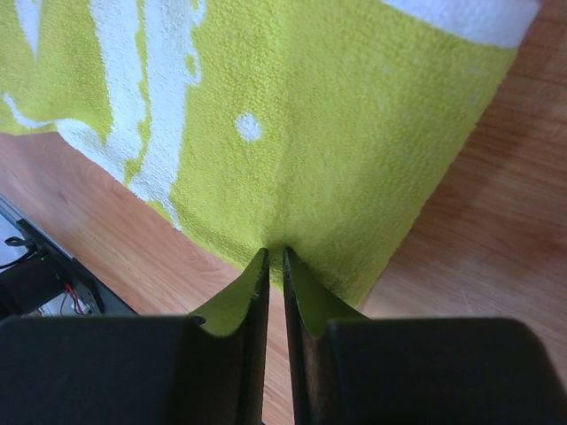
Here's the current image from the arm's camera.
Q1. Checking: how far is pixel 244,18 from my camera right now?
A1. Roughly 9.4 cm.

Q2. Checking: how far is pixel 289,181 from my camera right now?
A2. Roughly 11.4 cm.

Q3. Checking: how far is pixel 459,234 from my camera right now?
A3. Roughly 9.8 cm.

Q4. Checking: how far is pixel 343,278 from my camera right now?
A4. Roughly 12.1 cm.

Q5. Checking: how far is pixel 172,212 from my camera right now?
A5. Roughly 16.9 cm.

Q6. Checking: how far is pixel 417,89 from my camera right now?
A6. Roughly 7.7 cm.

